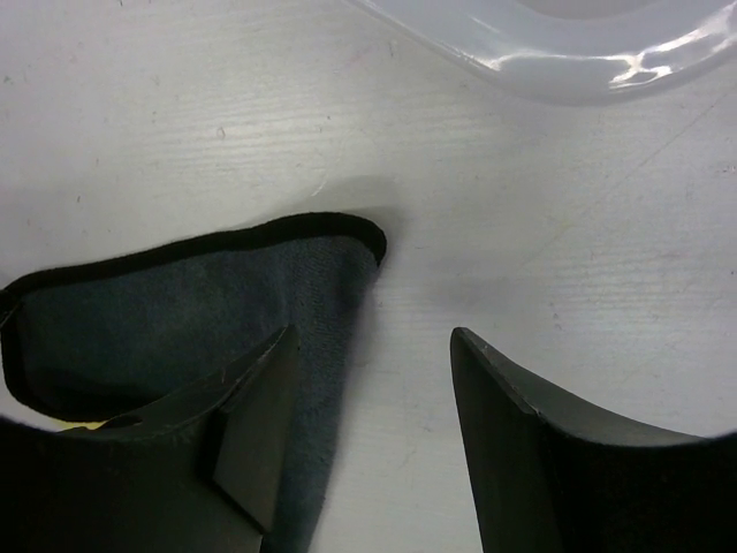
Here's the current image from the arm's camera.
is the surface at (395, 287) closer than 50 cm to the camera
yes

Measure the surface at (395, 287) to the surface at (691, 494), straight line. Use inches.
The segment joining the surface at (395, 287) and the surface at (691, 494) has a length of 6.8 in.

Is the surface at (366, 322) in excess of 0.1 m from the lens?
yes

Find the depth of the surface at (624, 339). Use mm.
The surface at (624, 339) sits 189 mm from the camera.

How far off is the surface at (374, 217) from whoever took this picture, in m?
In camera coordinates, the surface at (374, 217) has a depth of 0.204 m.

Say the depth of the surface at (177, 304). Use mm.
From where the picture was taken, the surface at (177, 304) is about 243 mm away.

